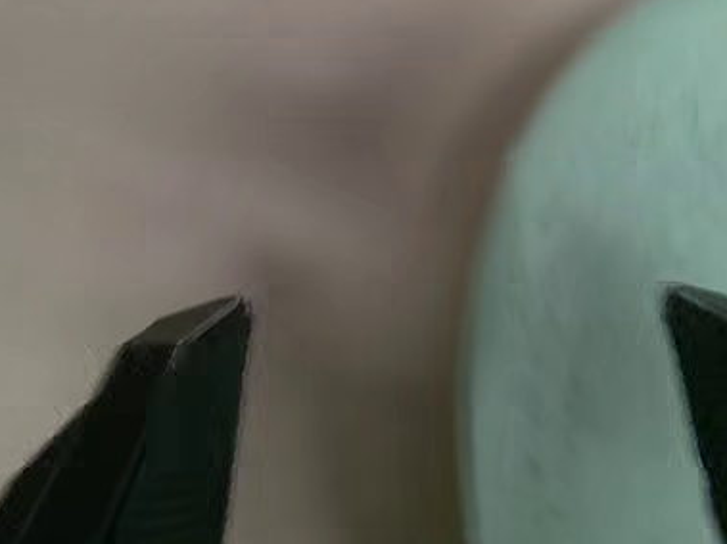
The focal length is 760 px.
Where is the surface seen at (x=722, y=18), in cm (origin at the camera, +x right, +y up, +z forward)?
(7.5, 5.3, 15.3)

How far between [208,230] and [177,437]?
0.06 metres

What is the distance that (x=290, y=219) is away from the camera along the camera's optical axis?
0.443 feet

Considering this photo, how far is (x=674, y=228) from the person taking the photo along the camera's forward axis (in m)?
0.14

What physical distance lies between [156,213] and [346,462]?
0.05 metres

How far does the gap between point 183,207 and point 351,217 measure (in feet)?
0.10

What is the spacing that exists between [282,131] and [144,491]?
0.09m

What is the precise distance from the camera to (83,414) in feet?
0.23

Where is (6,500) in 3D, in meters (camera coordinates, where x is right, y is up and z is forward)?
(-0.030, -0.019, 0.064)

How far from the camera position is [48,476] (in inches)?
2.58

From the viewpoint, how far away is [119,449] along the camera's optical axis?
0.220ft

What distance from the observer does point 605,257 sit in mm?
136

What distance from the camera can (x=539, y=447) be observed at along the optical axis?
0.12m

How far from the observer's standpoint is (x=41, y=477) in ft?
0.21

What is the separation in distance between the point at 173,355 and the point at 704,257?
0.11m

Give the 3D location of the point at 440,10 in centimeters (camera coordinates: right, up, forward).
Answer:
(1.6, 5.3, 15.2)

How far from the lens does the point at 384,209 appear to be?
13.8 centimetres
